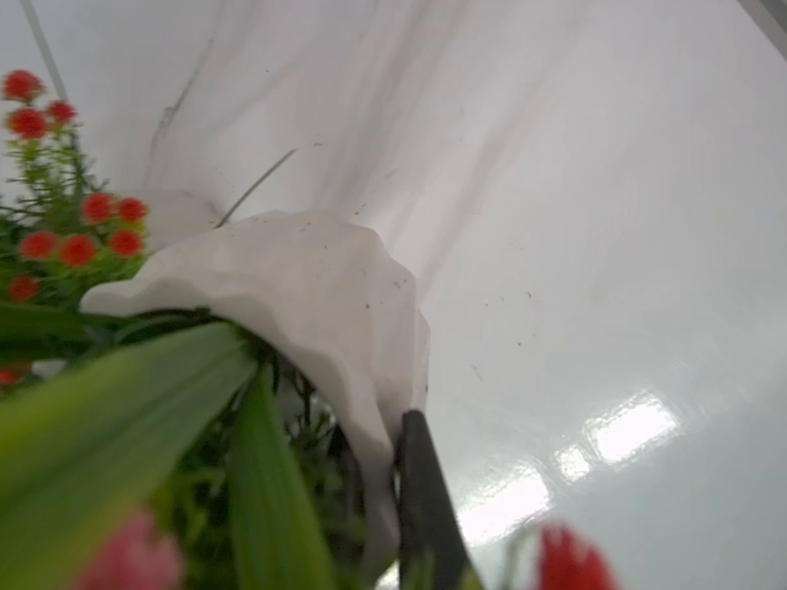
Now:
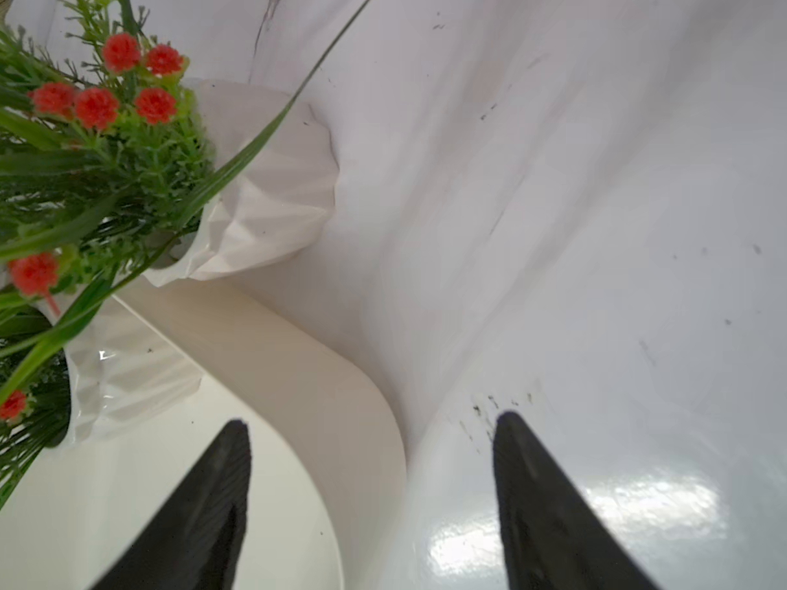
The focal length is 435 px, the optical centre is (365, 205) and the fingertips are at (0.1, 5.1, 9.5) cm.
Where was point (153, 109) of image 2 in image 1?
[124, 246]
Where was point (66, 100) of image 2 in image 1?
[48, 246]
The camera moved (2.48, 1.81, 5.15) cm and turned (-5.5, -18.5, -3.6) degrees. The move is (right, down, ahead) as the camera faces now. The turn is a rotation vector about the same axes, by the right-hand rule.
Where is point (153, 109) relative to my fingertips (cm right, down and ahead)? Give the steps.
Same point in image 1: (124, 246)
Lens distortion: small
Without the rotation = (124, 246) rotated by (5.5, 18.5, 3.6) degrees = (284, 192)
Parallax in x = 284 − 153 = 131 px
Pixels from centre = 284 − 365 = -81 px
Depth = (focal length × move right − pixels from centre × move ahead) ÷ parallax = (435 × 2.48 − (-81) × 5.15) ÷ 131 = (1078.8 − (-417.15)) ÷ 131 = 1495.95 ÷ 131 = 11.4 cm
Right of the camera = (x − centre x) × depth ÷ focal length = (153 − 365) × 11.4 ÷ 435 = -5.6 cm
Down from the camera = (y − centre y) × depth ÷ focal length = (109 − 205) × 11.4 ÷ 435 = -2.5 cm
Offset = (right, down, depth) − fingertips = (-5.6, -2.5, 11.4) − (0.1, 5.1, 9.5) = (-5.7, -7.6, 1.9) cm
If I closed now, would that point be between the fingertips? no
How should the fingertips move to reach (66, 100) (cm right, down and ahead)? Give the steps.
Same point in image 1: (48, 246)
Lens distortion: small
Without the rotation = (48, 246) rotated by (5.5, 18.5, 3.6) degrees = (227, 188)
Parallax in x = 227 − 66 = 161 px
Pixels from centre = 227 − 365 = -138 px
Depth = (focal length × move right − pixels from centre × move ahead) ÷ parallax = (435 × 2.48 − (-138) × 5.15) ÷ 161 = (1078.8 − (-710.7)) ÷ 161 = 1789.5 ÷ 161 = 11.1 cm
Right of the camera ≈ -7.6 cm
Down from the camera ≈ -2.5 cm
Offset = (right, down, depth) − fingertips = (-7.6, -2.5, 11.1) − (0.1, 5.1, 9.5) = (-7.7, -7.6, 1.6) cm
If I closed now, would that point be between the fingertips? no
